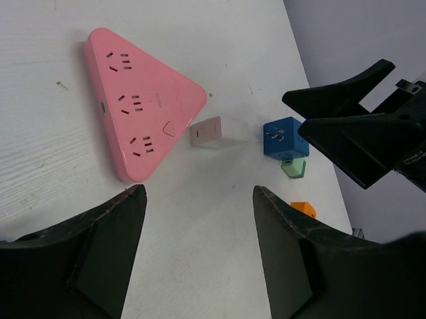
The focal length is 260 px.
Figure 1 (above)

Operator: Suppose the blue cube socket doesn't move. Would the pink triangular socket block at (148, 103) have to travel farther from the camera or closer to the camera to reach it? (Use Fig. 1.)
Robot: Farther.
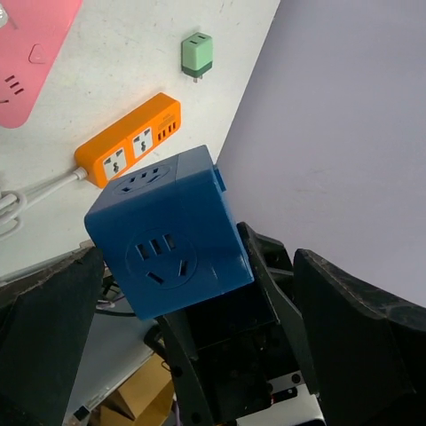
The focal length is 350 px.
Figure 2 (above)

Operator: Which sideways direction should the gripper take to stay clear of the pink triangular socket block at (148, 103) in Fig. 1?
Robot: Right.
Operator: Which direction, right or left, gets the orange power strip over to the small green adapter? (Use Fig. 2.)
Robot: Right.
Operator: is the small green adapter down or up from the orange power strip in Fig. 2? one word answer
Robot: Up.
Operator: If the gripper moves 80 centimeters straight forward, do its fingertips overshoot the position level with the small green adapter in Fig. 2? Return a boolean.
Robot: True
